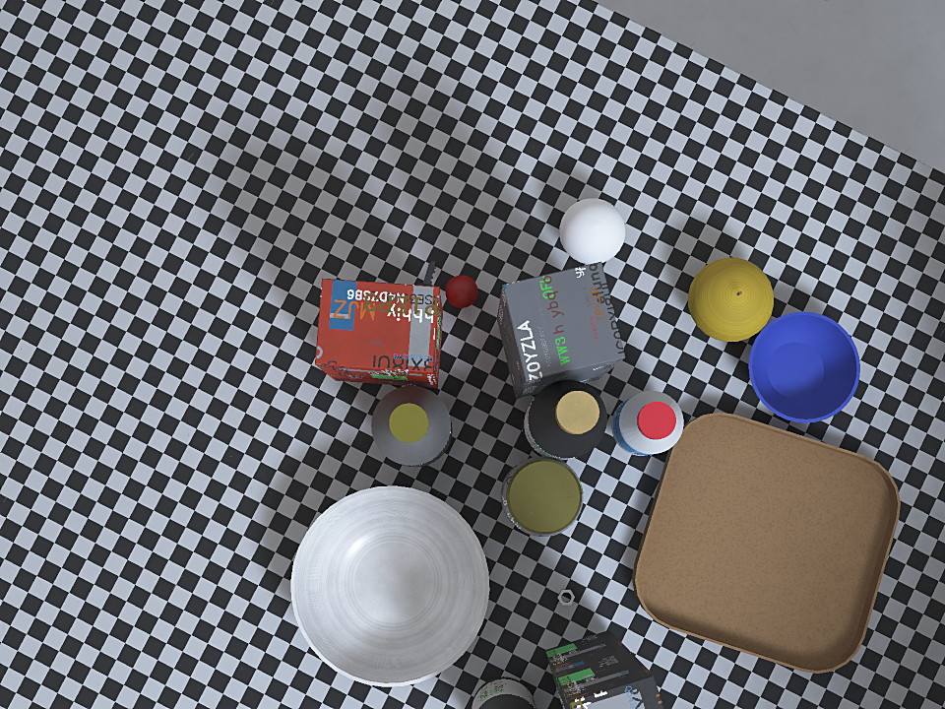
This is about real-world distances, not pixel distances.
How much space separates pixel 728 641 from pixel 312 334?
445mm

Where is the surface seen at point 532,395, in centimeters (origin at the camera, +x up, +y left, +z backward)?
(-3.6, -5.2, -119.4)

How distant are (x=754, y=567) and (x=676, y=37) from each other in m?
1.15

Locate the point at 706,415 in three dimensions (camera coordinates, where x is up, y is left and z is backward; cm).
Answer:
(-5.2, -20.0, -117.2)

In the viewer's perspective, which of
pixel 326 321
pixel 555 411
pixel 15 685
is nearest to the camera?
pixel 555 411

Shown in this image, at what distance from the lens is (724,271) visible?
3.757ft

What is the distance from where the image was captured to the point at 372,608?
117.3 cm

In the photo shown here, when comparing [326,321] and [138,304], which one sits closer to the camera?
[326,321]

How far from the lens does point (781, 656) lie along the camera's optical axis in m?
1.17

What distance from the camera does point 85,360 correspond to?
119.7cm

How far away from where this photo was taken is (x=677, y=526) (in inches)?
46.52

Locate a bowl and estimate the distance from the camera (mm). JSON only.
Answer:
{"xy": [390, 586], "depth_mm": 1175}

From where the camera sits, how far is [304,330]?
3.937ft

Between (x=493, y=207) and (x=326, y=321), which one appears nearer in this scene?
(x=326, y=321)

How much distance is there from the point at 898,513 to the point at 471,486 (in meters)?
0.36

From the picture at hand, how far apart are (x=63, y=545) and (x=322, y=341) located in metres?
0.33

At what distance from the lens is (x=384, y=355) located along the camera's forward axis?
3.395ft

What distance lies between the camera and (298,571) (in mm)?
1133
